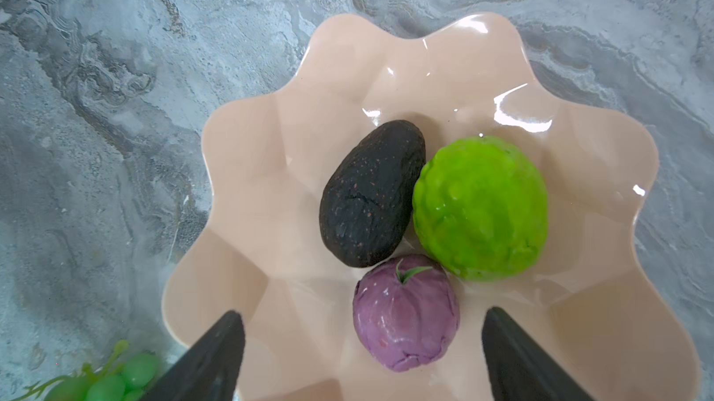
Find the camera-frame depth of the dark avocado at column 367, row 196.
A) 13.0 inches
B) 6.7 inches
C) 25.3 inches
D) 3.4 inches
B

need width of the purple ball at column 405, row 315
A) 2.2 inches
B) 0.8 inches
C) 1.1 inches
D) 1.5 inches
A

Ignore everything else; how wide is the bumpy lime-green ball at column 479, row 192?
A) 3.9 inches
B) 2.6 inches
B

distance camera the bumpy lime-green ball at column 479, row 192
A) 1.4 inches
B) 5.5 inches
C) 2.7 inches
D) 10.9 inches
B

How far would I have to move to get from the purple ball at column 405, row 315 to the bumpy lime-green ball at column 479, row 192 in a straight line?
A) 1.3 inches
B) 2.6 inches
B

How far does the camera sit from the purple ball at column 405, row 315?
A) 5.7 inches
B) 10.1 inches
A

